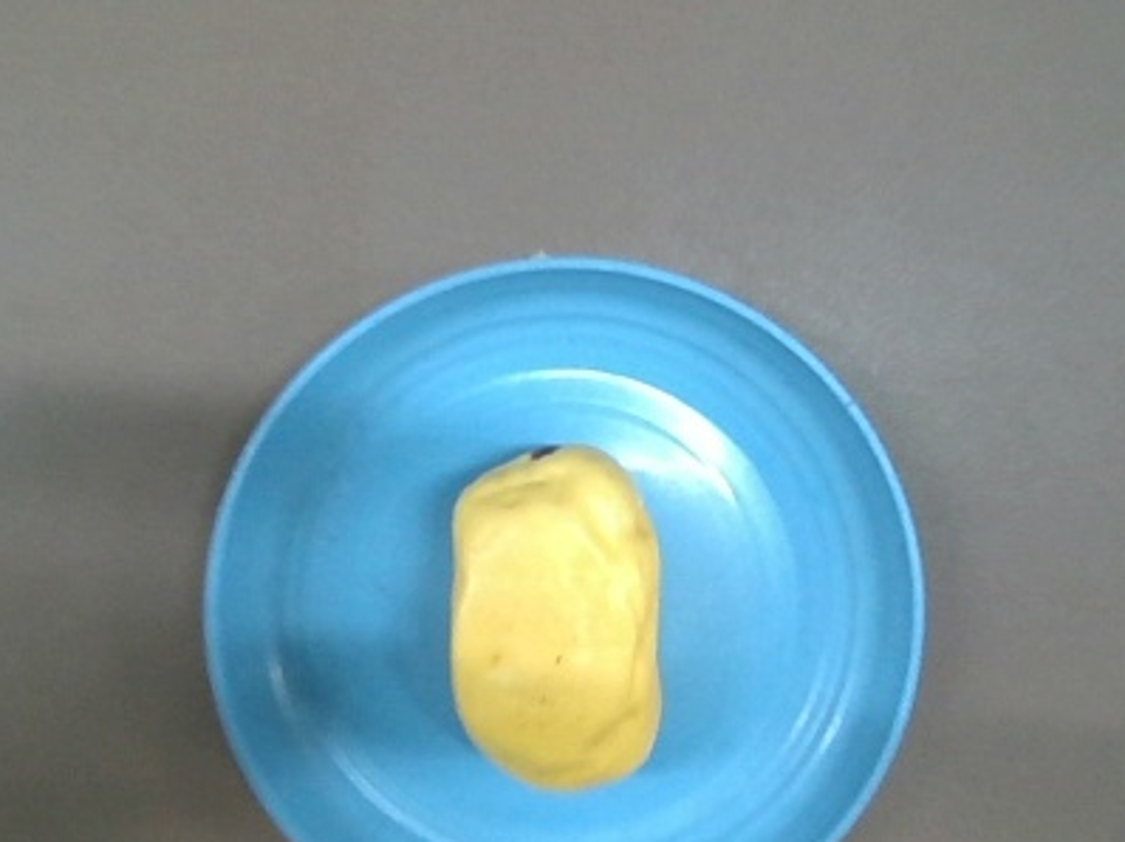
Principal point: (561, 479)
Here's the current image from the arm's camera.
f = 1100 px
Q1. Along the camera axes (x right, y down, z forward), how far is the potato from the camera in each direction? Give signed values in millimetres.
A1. [-1, 18, 274]

